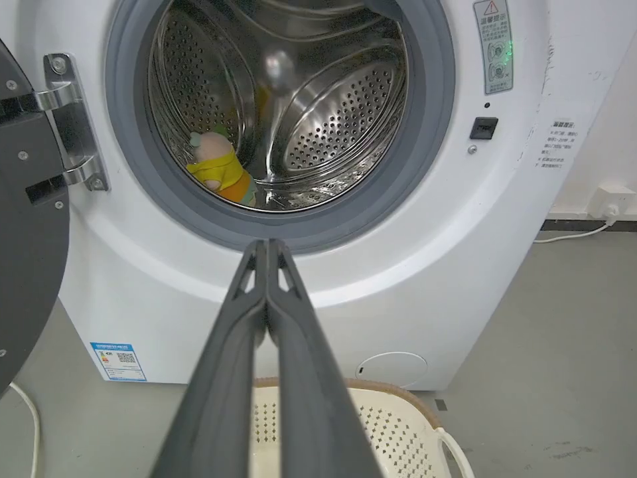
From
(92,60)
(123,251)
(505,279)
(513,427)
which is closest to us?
(92,60)

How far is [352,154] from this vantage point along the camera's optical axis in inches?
28.11

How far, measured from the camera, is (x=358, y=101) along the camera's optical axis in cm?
67.6

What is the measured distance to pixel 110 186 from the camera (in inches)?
13.56

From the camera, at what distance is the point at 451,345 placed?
1.719 feet

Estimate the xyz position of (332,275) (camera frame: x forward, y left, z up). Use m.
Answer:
(0.444, -0.016, -0.049)

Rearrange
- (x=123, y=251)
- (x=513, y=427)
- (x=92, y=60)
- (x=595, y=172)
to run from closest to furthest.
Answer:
(x=92, y=60), (x=123, y=251), (x=513, y=427), (x=595, y=172)

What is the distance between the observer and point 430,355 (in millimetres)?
537

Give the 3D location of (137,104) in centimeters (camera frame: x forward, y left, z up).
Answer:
(30.4, 18.4, 13.7)

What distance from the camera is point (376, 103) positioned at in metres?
0.675

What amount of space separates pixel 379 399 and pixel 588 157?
94.6 cm

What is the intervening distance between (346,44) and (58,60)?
1.656 ft

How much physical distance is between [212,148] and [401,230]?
331mm

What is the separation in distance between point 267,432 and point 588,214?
3.738 feet

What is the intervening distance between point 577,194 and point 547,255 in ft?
0.722

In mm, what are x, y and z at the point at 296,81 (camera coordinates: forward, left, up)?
(650, 45, 320)

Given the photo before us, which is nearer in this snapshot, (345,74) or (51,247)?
(51,247)

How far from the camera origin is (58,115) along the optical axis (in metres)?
0.286

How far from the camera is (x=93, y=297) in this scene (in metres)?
0.417

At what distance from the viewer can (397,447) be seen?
49.6 cm

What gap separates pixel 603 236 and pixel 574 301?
1.253 ft

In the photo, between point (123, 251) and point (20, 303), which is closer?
point (20, 303)
